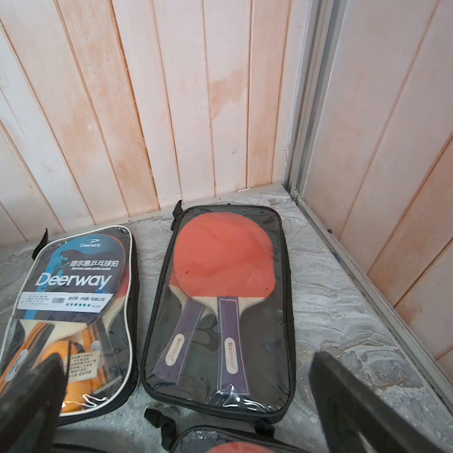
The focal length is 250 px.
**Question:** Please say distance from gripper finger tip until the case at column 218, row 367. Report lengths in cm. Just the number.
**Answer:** 20.8

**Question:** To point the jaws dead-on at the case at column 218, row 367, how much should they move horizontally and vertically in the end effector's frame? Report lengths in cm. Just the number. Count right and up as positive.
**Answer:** 2.6, -16.7

